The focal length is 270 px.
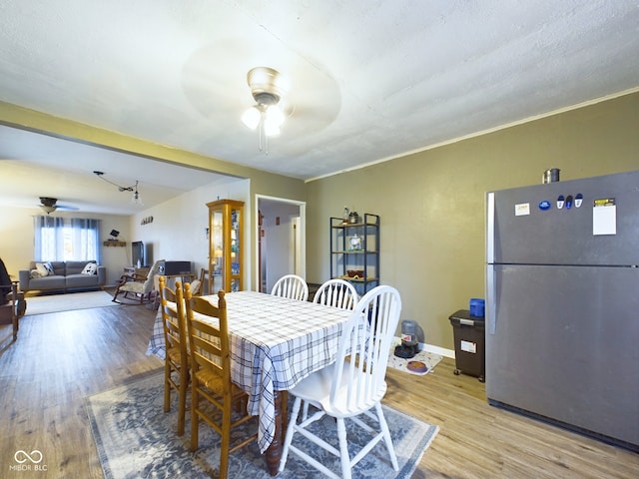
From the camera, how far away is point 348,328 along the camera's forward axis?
121 centimetres

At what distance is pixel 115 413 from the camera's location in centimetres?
197

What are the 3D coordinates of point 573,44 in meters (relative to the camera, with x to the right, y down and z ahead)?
(1.44, -1.10, 1.52)

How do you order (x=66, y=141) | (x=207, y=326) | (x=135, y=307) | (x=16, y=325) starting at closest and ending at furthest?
(x=207, y=326) → (x=66, y=141) → (x=16, y=325) → (x=135, y=307)

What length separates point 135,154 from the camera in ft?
9.17

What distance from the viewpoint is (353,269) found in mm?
3838

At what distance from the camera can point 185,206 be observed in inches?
226

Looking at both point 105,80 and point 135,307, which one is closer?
point 105,80

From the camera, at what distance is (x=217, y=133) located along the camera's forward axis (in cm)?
267

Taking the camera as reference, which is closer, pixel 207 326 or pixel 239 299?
pixel 207 326

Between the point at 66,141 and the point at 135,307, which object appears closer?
the point at 66,141

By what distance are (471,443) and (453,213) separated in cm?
209

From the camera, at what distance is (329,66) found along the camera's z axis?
1690 mm

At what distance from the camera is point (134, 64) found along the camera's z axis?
5.42ft

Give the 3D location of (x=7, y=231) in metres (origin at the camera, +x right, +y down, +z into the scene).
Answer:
(-8.37, -0.23, 7.21)

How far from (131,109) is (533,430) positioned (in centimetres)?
378

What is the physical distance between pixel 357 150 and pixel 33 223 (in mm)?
9555

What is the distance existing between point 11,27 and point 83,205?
23.6 feet

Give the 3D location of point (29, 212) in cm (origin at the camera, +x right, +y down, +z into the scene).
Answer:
(-811, -77, 752)

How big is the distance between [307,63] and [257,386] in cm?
184

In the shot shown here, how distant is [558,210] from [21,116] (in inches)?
160

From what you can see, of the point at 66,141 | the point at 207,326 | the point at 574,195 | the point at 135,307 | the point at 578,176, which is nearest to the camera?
the point at 207,326

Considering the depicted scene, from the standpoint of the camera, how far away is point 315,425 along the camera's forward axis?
184 cm
